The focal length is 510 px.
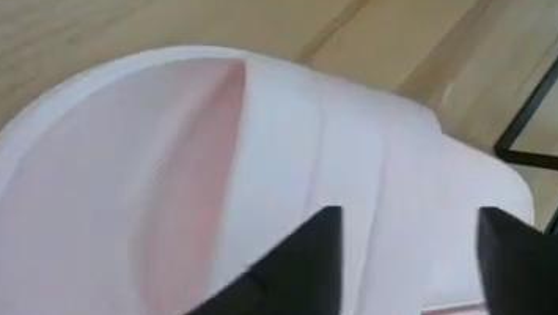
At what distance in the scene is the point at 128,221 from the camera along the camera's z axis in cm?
16.4

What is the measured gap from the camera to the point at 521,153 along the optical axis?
1.011 feet

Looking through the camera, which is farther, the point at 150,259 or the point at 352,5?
the point at 352,5

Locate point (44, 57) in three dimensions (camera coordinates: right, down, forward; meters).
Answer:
(-0.066, -0.029, 0.158)

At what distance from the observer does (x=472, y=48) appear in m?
0.27

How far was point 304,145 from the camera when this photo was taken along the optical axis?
14.7 centimetres

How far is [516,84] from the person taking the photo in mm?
307

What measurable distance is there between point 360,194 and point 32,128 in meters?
0.09

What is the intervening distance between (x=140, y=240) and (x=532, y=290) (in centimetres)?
12.2

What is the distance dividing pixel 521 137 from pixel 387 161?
0.670 feet

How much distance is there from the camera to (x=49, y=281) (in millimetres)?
157

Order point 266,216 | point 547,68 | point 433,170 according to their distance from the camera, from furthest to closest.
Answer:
point 547,68 → point 433,170 → point 266,216

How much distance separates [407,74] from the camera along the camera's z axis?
0.25 metres

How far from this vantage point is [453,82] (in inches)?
10.54

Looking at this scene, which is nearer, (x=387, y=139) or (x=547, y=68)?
(x=387, y=139)

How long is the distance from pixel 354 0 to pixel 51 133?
0.13 metres

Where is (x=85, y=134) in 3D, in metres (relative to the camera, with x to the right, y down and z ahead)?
(-0.053, -0.007, 0.155)
